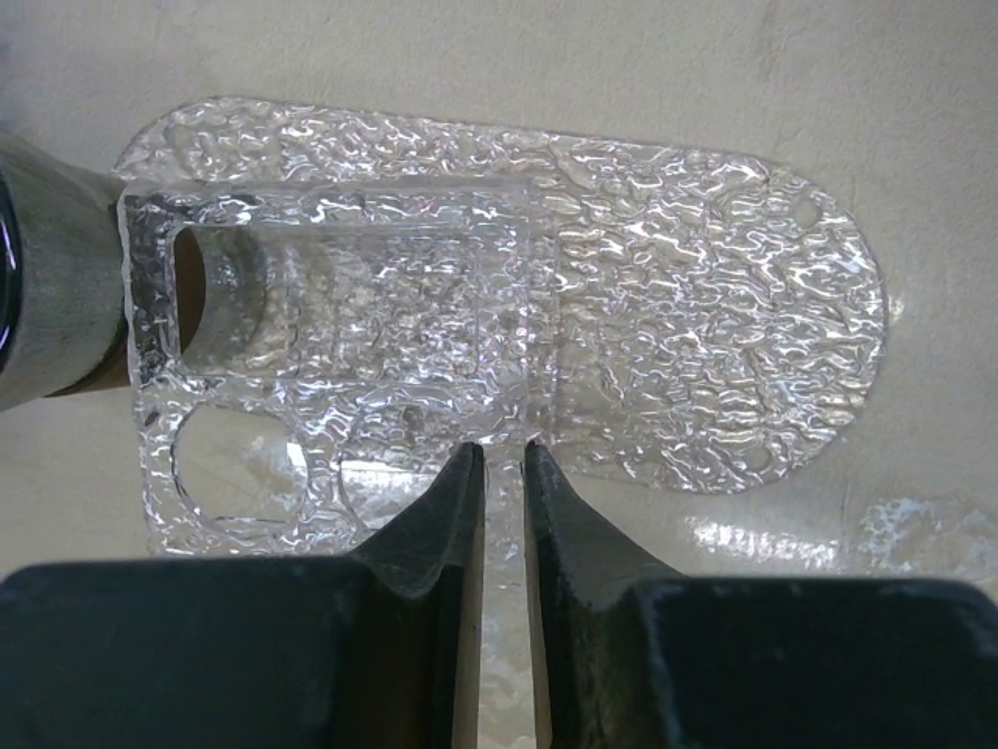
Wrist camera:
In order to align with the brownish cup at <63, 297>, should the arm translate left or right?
left

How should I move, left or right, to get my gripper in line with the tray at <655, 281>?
right

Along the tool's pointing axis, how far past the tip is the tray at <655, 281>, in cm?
8.2

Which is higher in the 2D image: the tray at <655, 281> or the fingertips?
the tray at <655, 281>

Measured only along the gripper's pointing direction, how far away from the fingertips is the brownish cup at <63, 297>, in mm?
21

